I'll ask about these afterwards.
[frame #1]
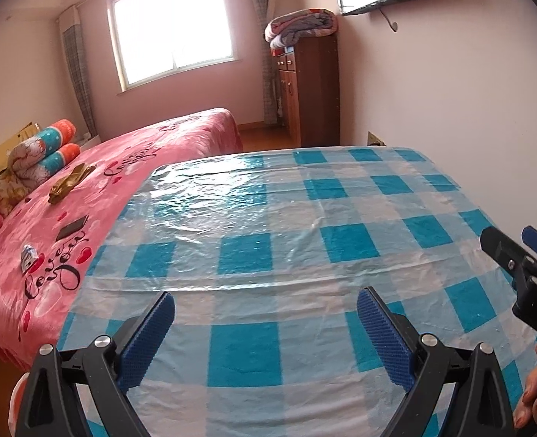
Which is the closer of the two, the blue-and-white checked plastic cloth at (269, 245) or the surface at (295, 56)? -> blue-and-white checked plastic cloth at (269, 245)
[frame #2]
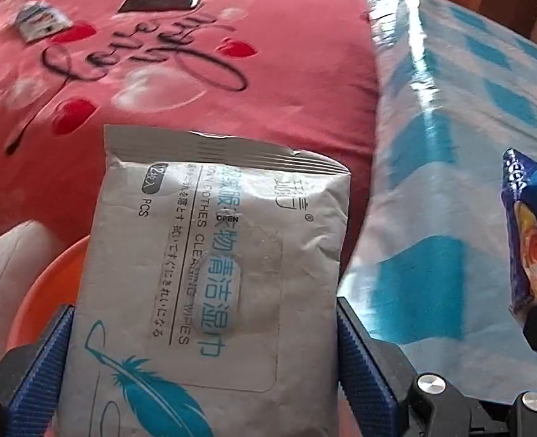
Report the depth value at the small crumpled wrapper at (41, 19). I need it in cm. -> 51
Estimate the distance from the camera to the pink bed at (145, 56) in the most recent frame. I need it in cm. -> 45
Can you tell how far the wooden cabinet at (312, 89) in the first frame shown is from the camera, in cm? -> 141
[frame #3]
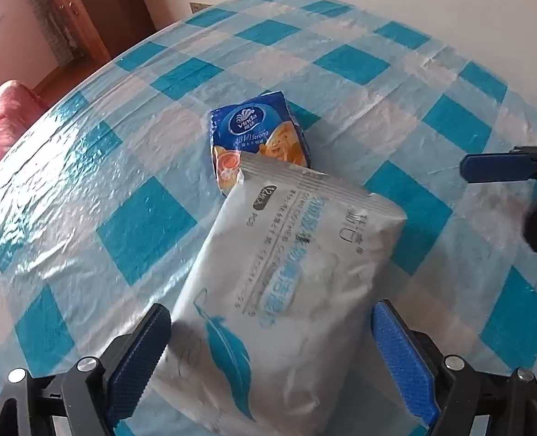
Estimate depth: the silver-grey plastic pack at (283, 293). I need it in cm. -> 12
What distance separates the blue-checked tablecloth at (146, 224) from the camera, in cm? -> 17
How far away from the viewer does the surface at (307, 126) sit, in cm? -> 19
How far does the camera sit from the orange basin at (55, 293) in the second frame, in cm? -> 22
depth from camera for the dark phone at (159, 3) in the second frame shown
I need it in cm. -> 59
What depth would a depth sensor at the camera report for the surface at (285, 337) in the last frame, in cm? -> 11
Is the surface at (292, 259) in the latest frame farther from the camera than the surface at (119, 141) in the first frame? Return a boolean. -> False
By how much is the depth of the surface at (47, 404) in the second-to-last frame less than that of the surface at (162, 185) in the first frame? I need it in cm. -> 31
